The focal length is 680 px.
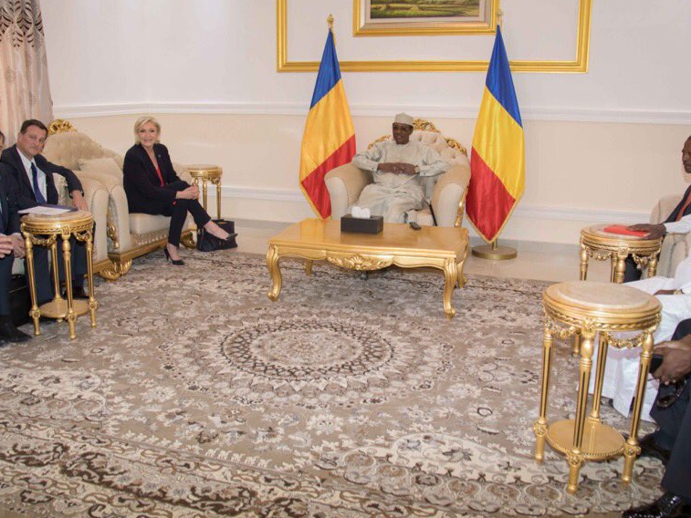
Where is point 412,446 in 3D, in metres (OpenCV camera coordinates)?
(0.28, 0.79, 2.89)

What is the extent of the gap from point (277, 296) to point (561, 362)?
6.51ft

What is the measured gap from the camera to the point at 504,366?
12.3 ft

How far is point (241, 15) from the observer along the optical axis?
22.5 ft

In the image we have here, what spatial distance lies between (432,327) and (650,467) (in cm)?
171

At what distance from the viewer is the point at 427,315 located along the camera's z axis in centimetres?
454

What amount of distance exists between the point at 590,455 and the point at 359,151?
453cm

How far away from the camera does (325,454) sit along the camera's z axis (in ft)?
9.18

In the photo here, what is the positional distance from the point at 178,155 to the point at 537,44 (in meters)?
3.89

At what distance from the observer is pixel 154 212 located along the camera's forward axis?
565 cm

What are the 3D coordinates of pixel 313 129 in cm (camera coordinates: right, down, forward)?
(-31, -127, 652)

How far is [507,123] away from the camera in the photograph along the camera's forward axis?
602cm

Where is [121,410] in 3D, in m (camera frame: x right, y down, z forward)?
(-1.05, 0.71, 3.13)

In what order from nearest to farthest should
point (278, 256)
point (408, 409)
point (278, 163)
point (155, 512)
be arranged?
point (155, 512)
point (408, 409)
point (278, 256)
point (278, 163)

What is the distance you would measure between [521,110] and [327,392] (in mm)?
3962

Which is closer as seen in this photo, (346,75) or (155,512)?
(155,512)

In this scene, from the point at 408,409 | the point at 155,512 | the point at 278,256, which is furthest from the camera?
the point at 278,256

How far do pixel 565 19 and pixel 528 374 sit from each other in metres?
3.78

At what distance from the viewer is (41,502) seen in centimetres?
243

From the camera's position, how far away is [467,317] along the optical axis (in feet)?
14.8

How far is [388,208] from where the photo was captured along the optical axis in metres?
5.55

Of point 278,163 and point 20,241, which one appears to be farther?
point 278,163

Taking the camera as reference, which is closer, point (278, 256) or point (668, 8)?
point (278, 256)
